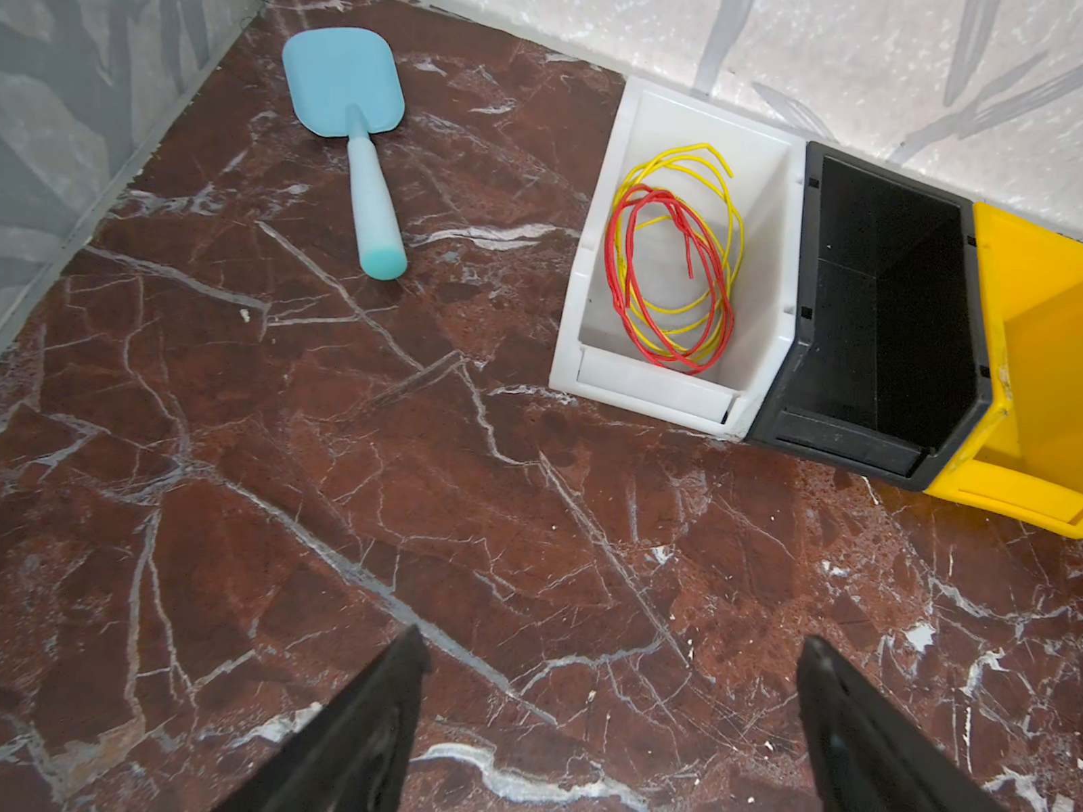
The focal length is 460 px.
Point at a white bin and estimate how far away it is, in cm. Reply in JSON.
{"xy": [653, 393], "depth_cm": 26.3}
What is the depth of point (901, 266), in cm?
34.0
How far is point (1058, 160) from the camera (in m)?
0.422
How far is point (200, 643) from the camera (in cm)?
21.9
